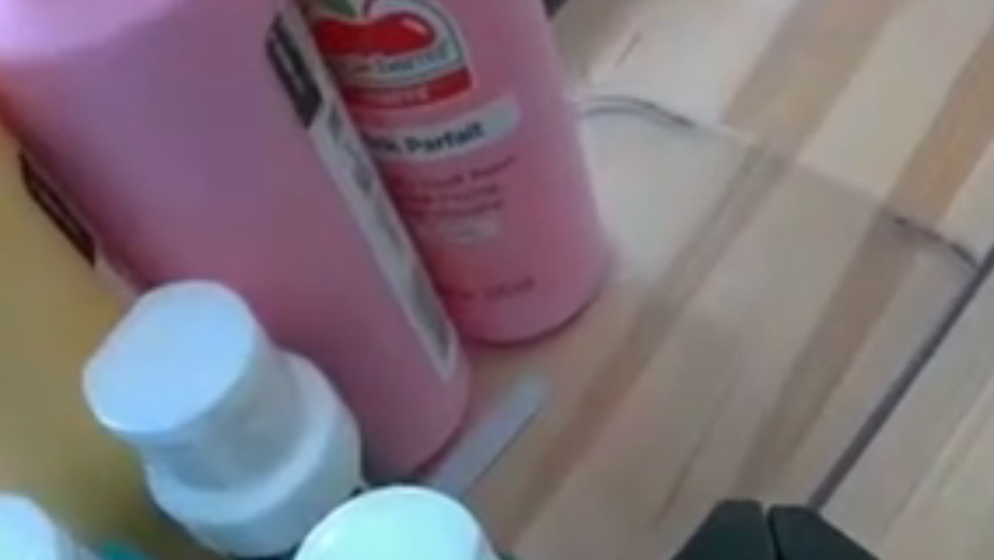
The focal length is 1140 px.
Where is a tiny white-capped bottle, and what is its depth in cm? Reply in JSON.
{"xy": [229, 418], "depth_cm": 17.3}
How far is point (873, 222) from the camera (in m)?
0.300
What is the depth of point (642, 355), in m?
0.287
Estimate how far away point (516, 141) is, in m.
0.241
